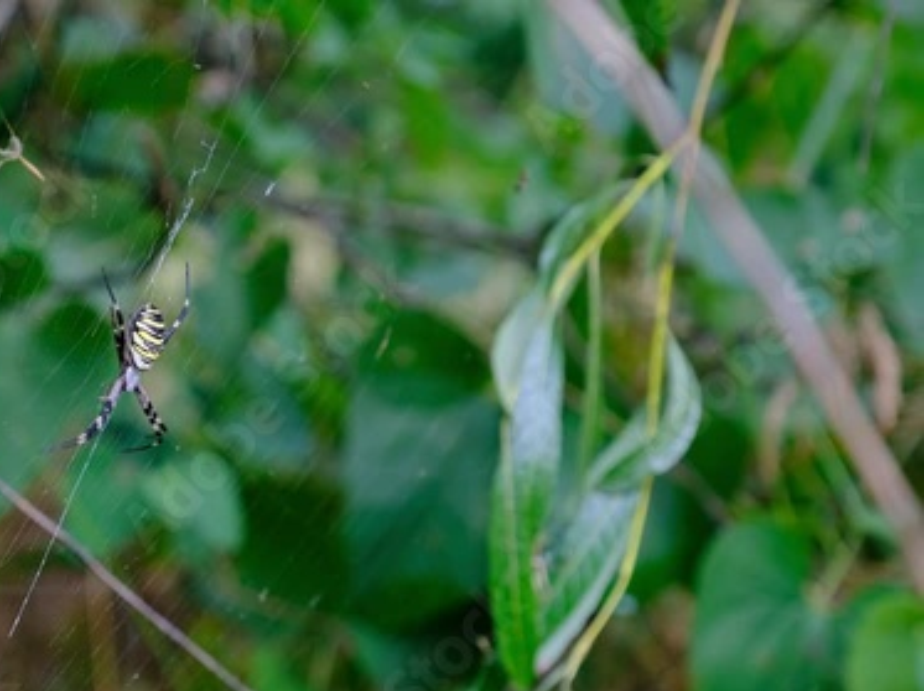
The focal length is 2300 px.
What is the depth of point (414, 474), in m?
0.612
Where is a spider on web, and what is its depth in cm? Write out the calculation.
Location: (135, 365)
Edges: (82, 444), (187, 263)
Size in pixels = sqrt((187 - 82)^2 + (444 - 263)^2) = 209 px
True size ≈ 4.6 cm
Depth = focal length * true size / size in pixels = 2300 * 4.6 / 209 = 50.6 cm
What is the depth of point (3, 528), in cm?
52.6
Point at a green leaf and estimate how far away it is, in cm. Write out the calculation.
Location: (526, 479)
Edges: (516, 682), (536, 295)
Size in pixels = sqrt((536 - 516)^2 + (682 - 295)^2) = 388 px
True size ≈ 8.3 cm
Depth = focal length * true size / size in pixels = 2300 * 8.3 / 388 = 49.2 cm
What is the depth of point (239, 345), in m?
0.606
